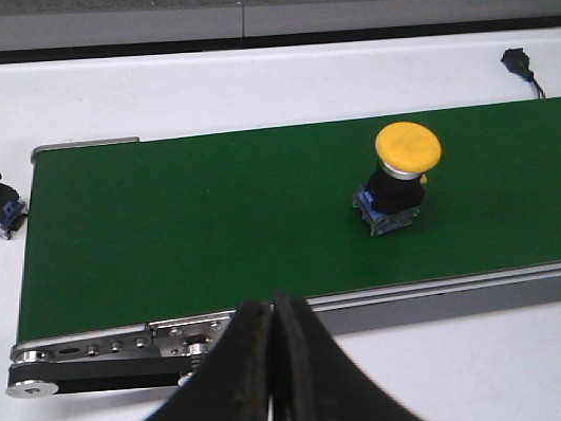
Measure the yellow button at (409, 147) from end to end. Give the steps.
Physical size ~ 3.7 cm
Endpoints: (376, 147), (441, 147)
Apparent size = 441 - 376 = 65 px
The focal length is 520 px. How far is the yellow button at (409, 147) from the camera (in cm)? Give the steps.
Depth = focal length * physical size / apparent size = 520 * 3.7 / 65 = 29.6 cm
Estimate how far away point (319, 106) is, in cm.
52.3
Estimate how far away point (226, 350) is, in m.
0.092
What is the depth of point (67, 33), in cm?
52.7
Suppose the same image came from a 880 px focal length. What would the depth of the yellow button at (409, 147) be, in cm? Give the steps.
Depth = focal length * physical size / apparent size = 880 * 3.7 / 65 = 50.1 cm
